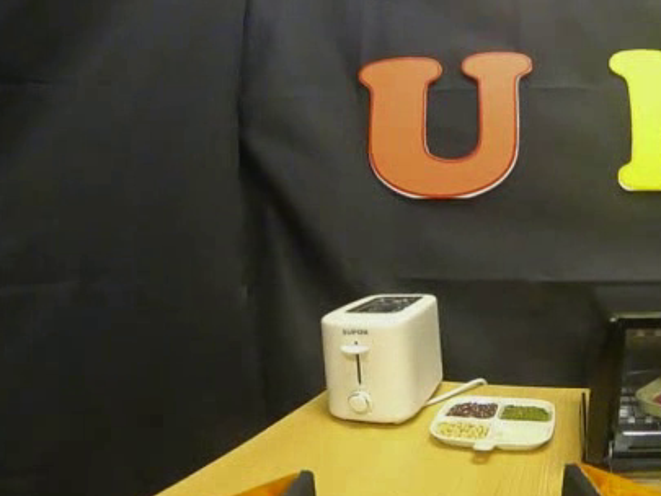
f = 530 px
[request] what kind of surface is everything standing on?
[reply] it's all on a light wood-look tabletop.
[request] In this image, which is closer: pixel [611, 225] or the divided snack tray @ [493, 423]? Use a full sentence.
[reply] Between pixel [611, 225] and the divided snack tray @ [493, 423], the lens is nearest to the divided snack tray @ [493, 423].
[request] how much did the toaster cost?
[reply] can't tell from the photo
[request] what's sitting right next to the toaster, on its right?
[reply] a divided tray of beans
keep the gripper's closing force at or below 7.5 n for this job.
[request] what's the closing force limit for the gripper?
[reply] 7.5 n
